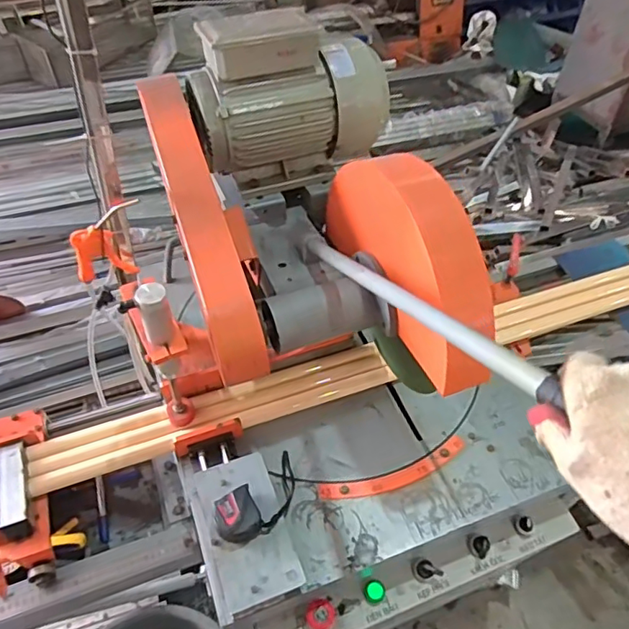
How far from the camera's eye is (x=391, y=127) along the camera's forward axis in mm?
2518

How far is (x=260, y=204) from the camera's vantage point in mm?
945

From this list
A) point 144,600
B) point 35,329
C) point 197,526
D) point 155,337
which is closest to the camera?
point 155,337

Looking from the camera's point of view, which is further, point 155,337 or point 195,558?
point 195,558

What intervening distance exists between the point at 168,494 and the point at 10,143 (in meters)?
2.254

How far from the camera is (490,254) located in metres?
1.943

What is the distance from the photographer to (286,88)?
2.866ft

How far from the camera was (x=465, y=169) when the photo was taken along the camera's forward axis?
232.2 cm

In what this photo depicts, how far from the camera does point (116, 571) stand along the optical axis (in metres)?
0.829

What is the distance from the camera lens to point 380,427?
2.985 feet

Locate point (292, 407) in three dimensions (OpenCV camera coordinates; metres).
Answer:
(-0.037, 0.157, 0.919)

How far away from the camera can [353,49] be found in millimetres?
916

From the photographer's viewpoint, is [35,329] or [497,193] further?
[497,193]

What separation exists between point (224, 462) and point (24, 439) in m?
0.314

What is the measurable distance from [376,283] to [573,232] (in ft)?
5.497

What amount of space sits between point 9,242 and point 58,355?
0.663m

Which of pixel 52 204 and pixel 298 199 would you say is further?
pixel 52 204

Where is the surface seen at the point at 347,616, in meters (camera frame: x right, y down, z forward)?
(0.048, 0.441, 0.796)

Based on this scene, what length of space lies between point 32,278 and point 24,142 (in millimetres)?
872

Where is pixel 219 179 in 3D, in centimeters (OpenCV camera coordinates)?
(-18.4, -26.0, 104.9)

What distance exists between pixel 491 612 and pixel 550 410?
1288 mm

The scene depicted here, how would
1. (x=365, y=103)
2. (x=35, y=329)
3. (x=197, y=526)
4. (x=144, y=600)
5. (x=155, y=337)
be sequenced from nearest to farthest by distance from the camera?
(x=155, y=337), (x=197, y=526), (x=365, y=103), (x=144, y=600), (x=35, y=329)

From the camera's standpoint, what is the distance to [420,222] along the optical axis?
0.644 m
